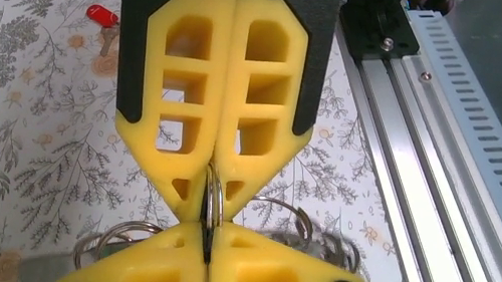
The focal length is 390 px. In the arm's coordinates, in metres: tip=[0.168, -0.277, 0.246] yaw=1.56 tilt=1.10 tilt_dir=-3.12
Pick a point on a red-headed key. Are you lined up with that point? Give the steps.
Red-headed key: at (101, 17)
Where the gripper would land if it went straight down: below the image
Error right in the image ≈ -0.134 m
Error up in the image ≈ 0.332 m
Image right, in the arm's axes = (cos(yaw), sin(yaw)) = (cos(1.56), sin(1.56)) = (0.011, 1.000)
Image up, in the arm's axes = (-sin(yaw), cos(yaw)) = (-1.000, 0.011)
Move = error right · image right + error up · image up = -0.134 · (0.011, 1.000) + 0.332 · (-1.000, 0.011) = (-0.333, -0.130) m
Goal = tip + move = (0.168, -0.277) + (-0.333, -0.130) = (-0.165, -0.407) m
Length of the move = √((-0.333)² + (-0.130)²) = 0.357 m
Lined up (within 0.02 m)? 0.357 ≥ 0.02, so no
